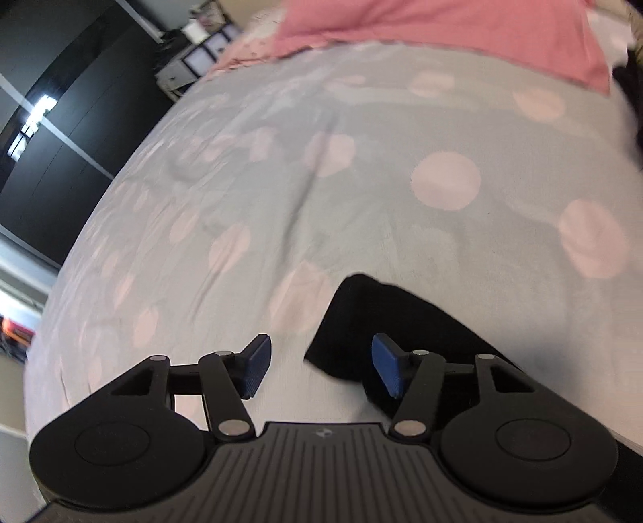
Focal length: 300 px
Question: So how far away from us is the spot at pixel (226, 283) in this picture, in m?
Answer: ~0.322 m

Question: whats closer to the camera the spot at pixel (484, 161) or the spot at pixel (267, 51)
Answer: The spot at pixel (484, 161)

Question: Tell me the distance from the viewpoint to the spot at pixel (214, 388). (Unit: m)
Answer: ~0.077 m

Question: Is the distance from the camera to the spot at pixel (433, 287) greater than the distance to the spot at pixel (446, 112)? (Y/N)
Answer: N

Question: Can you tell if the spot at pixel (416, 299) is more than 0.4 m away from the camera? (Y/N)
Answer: N

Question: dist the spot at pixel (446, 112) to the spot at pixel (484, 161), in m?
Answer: ~0.092 m

